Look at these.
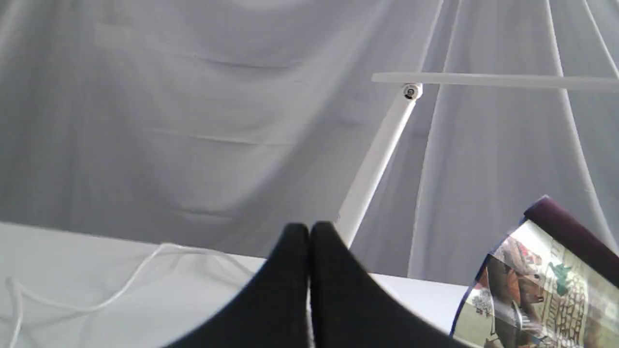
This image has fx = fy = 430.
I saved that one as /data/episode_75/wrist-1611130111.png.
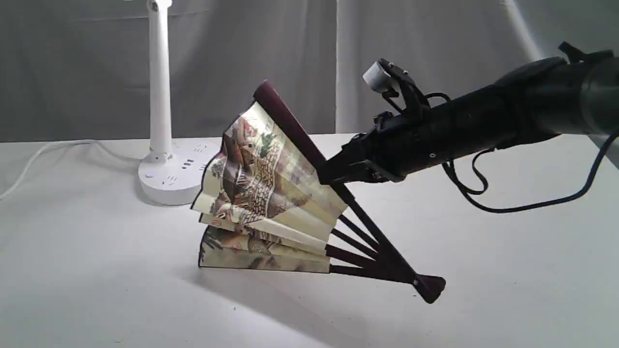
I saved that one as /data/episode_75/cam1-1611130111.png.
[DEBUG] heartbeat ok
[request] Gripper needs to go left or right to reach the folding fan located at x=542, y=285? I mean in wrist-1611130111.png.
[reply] Right
